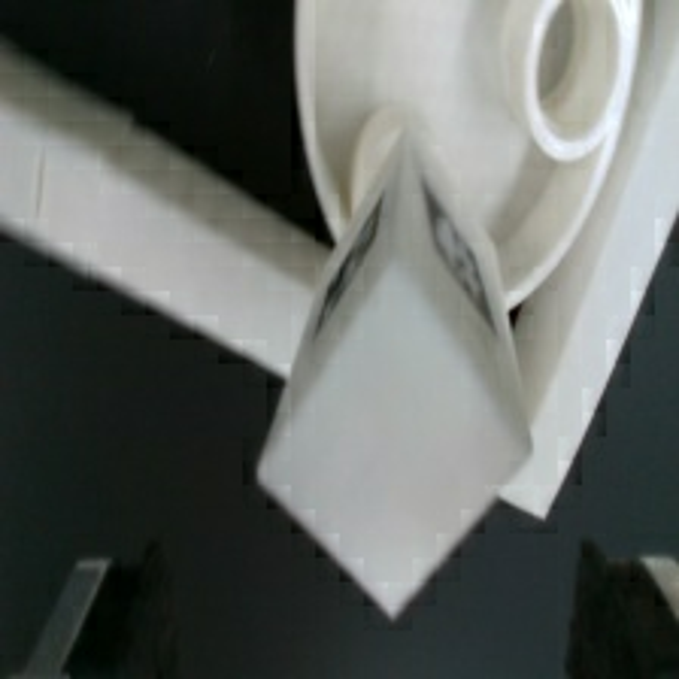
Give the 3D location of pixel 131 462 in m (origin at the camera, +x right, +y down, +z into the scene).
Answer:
(-0.089, 0.030, 0.200)

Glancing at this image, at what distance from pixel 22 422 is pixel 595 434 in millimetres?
243

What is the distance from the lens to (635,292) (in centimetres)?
16.5

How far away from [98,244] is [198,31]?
5.1 centimetres

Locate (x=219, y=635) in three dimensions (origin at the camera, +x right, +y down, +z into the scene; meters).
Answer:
(-0.059, 0.081, 0.229)

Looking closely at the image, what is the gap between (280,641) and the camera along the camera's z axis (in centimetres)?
23.3

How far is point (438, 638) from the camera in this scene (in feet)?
0.79

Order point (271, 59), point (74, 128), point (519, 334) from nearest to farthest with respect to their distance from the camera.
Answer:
point (74, 128) < point (271, 59) < point (519, 334)

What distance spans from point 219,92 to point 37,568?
14.5 centimetres

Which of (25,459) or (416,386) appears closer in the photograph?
(416,386)

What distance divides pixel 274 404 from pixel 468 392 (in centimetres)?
12.9

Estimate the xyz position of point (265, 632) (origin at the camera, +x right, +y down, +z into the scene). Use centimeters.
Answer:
(-3.8, 8.1, 23.0)

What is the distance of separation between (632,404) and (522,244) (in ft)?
0.27

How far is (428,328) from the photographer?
0.253 feet

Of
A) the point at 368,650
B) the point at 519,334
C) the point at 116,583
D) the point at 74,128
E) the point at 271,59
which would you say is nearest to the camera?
the point at 116,583

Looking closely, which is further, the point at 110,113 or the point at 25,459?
the point at 25,459

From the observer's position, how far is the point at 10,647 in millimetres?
219

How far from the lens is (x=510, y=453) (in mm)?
83

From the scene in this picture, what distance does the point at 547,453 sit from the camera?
0.18 meters

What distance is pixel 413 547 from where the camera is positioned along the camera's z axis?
0.300 feet

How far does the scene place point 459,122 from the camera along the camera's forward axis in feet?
0.55

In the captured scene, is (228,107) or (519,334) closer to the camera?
(228,107)

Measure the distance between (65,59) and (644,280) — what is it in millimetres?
199
